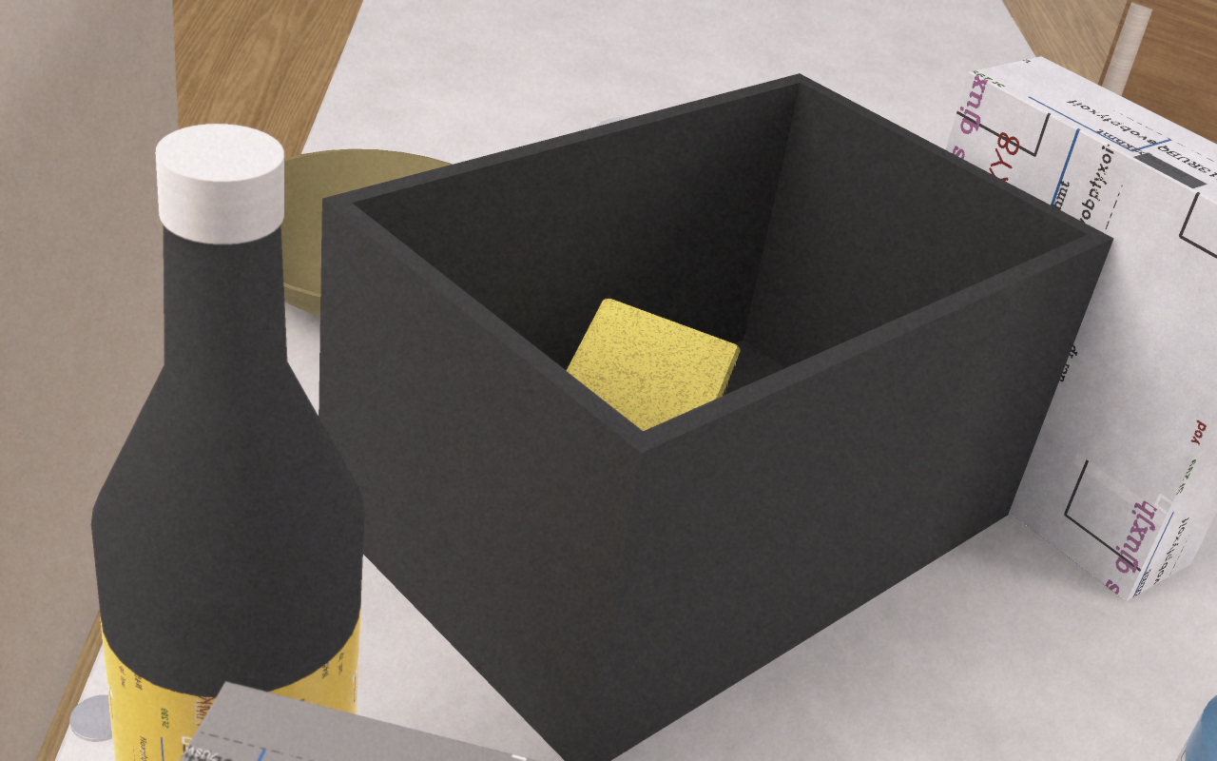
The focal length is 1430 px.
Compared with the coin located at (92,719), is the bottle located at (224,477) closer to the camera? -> Yes
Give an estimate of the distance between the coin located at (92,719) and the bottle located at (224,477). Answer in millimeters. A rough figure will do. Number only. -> 251
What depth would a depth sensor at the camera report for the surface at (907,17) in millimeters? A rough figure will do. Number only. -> 1370
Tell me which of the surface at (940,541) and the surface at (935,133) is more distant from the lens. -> surface at (935,133)
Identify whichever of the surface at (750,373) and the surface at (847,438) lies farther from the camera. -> surface at (750,373)
